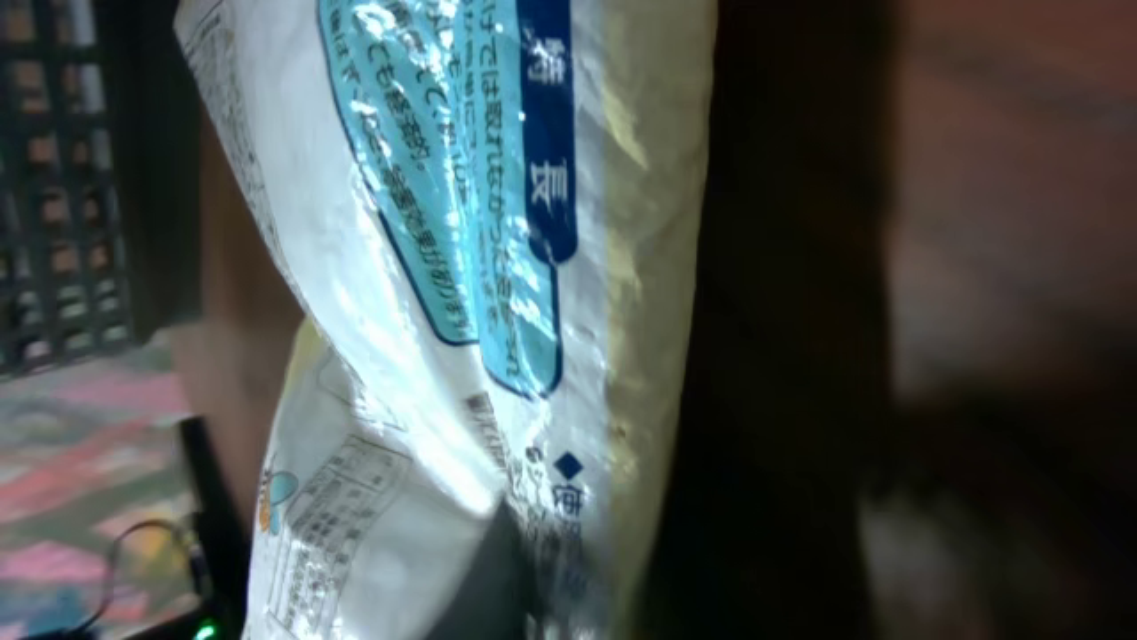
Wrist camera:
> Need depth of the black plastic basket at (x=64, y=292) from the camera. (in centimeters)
35.7 centimetres.
